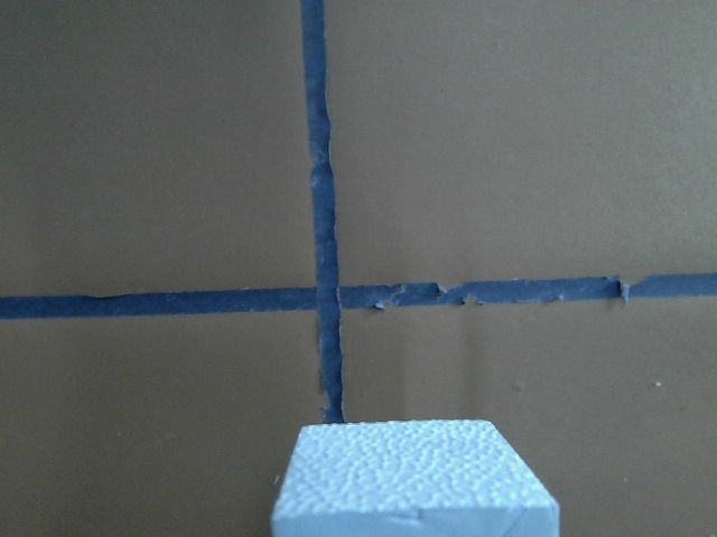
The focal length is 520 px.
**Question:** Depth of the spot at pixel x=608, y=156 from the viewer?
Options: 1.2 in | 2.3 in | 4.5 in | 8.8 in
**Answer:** 8.8 in

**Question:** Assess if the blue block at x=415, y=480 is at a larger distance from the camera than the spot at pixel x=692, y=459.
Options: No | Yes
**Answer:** No

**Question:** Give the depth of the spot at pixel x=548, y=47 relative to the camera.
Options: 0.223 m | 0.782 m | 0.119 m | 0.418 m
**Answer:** 0.223 m

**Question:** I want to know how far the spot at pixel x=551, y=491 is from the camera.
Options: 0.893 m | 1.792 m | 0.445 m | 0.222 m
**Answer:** 0.222 m

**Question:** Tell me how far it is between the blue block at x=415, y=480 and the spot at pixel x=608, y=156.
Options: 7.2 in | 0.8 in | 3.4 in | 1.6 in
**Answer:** 7.2 in

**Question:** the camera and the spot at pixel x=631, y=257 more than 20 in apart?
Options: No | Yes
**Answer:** No

